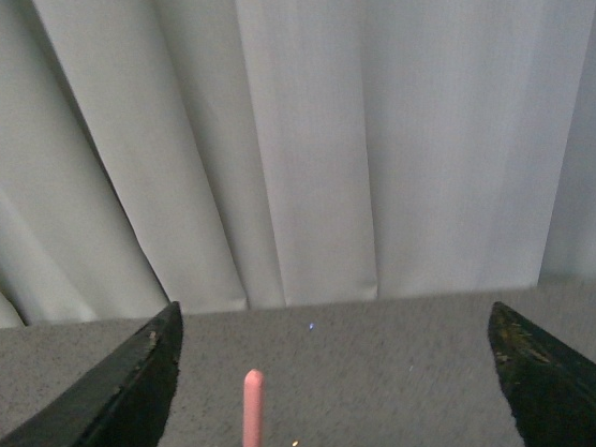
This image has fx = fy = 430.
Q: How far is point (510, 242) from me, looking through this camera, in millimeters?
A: 419 millimeters
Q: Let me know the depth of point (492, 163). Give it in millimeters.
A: 357 millimeters
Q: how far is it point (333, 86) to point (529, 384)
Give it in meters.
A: 0.261 meters
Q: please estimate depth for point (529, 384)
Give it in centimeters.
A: 8.4 centimeters
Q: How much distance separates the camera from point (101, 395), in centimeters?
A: 6.9 centimeters
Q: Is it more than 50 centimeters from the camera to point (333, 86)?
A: no
